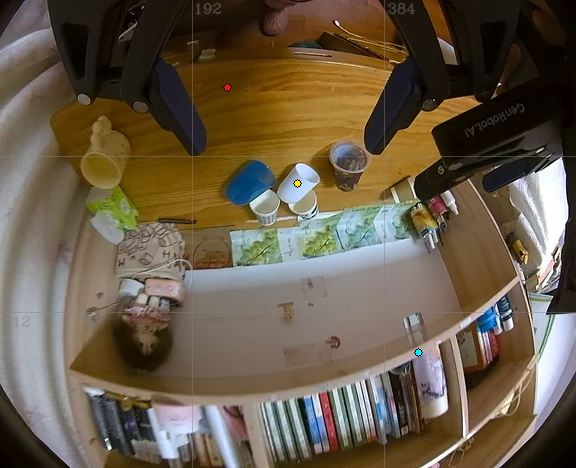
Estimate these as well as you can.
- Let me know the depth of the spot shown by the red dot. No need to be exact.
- 13 inches.
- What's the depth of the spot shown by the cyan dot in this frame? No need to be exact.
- 11 inches.
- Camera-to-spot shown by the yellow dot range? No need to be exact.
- 19 inches.
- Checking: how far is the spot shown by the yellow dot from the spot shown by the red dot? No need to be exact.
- 10 inches.
